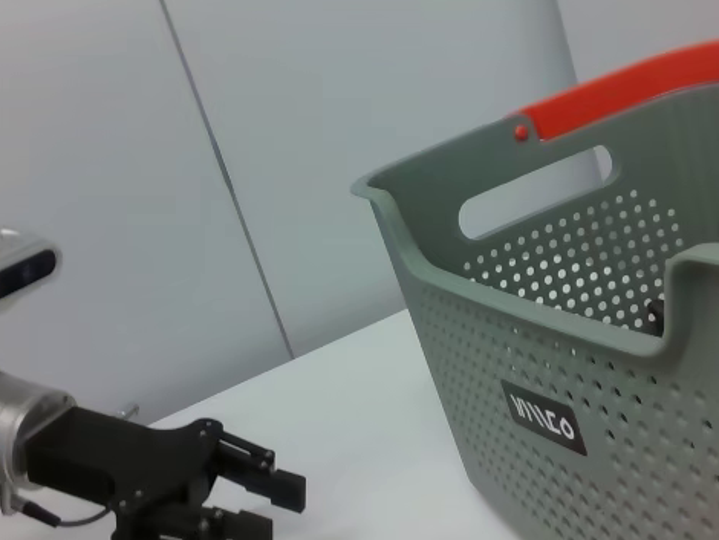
Query: i need the depth for pixel 260,221
Tell me briefly.
Result: Depth: 34.2 in.
Query: Is pixel 710,392 in excess of 27 in from the lens? Return a boolean.
Result: False
Query: Given pixel 699,320 and pixel 386,322, return the one closer to the camera. Tell me briefly.
Result: The nearer one is pixel 699,320.
Query: Does pixel 193,513 lie farther from the camera than pixel 303,257? Return a boolean.
Result: False
Query: How far back from the lens is pixel 615,352? Tell me briefly.
Result: About 12.4 in.
Query: how far between pixel 260,221 and pixel 193,513
Tell me briefly.
Result: The distance is about 17.1 in.
